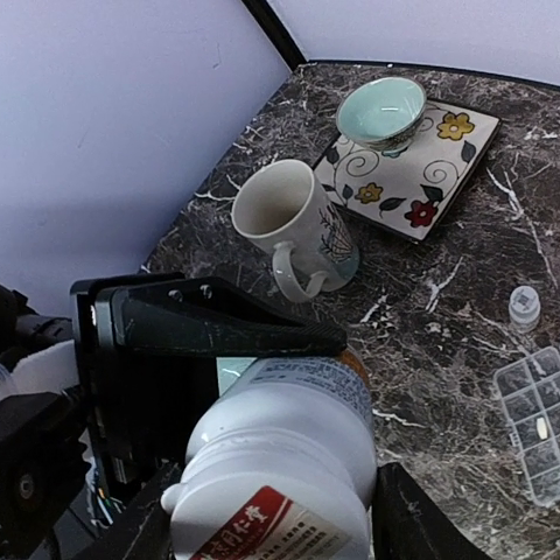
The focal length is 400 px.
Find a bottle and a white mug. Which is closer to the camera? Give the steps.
Bottle: pixel (279, 478), depth ≈ 6.3 cm
White mug: pixel (307, 221), depth ≈ 35.2 cm
Depths: 6.3 < 35.2
Closer to the camera: bottle
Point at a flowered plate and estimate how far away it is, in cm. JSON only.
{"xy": [405, 191], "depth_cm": 45.6}
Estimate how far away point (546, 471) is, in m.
0.260
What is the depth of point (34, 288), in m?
0.603
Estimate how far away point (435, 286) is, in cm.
39.4
